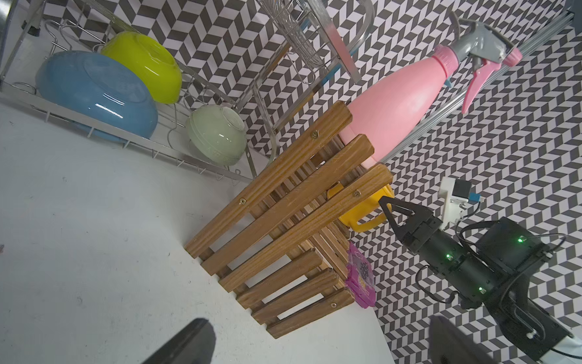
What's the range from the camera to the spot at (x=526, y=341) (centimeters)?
Depth: 25.7 cm.

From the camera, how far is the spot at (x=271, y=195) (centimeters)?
Close to 28.3 cm.

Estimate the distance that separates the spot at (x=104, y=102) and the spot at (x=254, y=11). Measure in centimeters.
It's about 34.4 cm.

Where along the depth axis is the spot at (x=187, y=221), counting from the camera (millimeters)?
Roughly 370 mm from the viewpoint.

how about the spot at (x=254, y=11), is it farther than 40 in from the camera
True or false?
False

